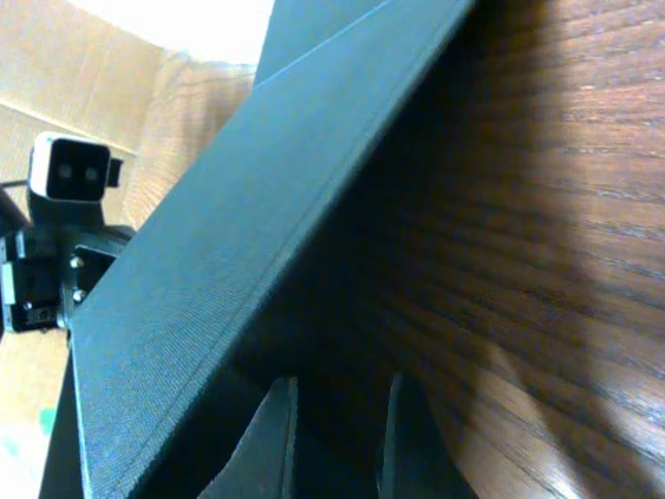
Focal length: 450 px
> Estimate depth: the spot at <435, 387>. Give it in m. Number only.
0.125
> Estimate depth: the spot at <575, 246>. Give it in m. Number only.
0.101
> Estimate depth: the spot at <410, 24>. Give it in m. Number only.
0.137
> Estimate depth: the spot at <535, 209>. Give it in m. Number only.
0.110
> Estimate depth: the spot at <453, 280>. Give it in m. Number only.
0.127
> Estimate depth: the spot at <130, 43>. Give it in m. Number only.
0.840
